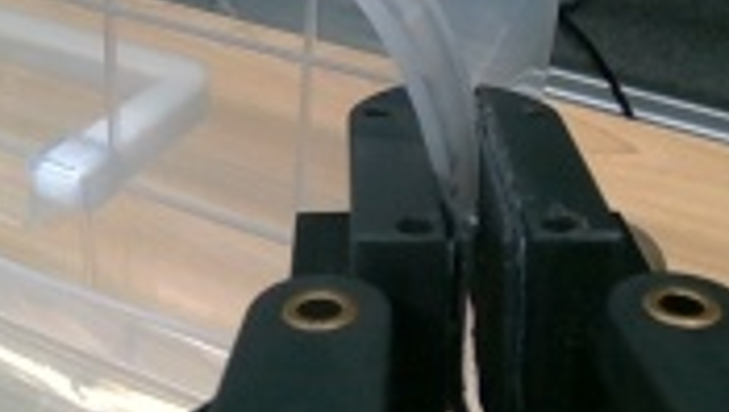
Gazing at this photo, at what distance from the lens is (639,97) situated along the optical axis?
4.299 ft

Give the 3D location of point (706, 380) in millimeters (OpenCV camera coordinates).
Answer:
(23, 12, 63)

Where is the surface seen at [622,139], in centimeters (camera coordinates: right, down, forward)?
(12.2, -3.2, 42.5)

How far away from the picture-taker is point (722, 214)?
15.54 inches

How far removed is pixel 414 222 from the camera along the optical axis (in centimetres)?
8.0

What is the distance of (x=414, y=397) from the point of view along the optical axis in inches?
3.17

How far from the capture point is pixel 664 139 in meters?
0.423

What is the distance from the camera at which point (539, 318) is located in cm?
7.6

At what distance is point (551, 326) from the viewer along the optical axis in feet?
0.251

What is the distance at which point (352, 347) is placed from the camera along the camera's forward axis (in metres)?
0.067

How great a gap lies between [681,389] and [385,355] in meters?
0.020
